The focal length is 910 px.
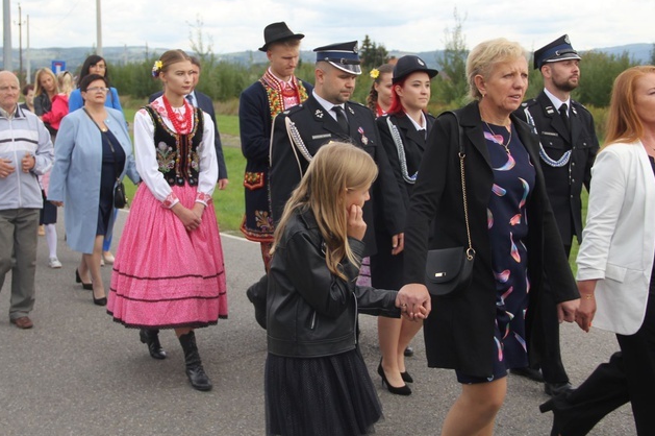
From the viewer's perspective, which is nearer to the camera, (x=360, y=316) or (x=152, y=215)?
(x=152, y=215)

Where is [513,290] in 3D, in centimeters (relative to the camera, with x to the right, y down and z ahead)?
(82, 32, 399)

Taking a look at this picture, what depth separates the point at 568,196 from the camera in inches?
236

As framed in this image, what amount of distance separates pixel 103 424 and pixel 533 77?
67.4ft

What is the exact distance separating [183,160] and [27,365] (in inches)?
71.4

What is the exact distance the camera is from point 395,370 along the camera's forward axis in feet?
18.9

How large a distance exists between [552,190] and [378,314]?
240 cm

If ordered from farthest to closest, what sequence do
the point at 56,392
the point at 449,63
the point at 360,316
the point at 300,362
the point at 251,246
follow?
the point at 449,63 > the point at 251,246 > the point at 360,316 > the point at 56,392 > the point at 300,362

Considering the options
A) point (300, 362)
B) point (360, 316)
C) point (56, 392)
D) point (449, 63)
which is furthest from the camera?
point (449, 63)

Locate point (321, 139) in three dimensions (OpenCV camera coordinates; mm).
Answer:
(-39, -483, 5571)

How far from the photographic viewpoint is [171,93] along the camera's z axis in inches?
241

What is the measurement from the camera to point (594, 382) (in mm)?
4491

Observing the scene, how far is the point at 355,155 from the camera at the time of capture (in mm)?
3671

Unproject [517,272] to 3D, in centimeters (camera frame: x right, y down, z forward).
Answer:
(83, 24, 399)

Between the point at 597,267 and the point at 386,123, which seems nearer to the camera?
the point at 597,267

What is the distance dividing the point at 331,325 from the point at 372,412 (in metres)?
0.41

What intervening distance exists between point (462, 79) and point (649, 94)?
2223 cm

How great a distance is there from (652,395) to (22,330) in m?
5.02

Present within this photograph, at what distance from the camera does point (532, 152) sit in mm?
4108

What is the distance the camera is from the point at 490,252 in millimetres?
3928

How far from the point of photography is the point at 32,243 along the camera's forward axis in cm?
751

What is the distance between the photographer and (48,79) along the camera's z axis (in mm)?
11654

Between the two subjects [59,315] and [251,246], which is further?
[251,246]
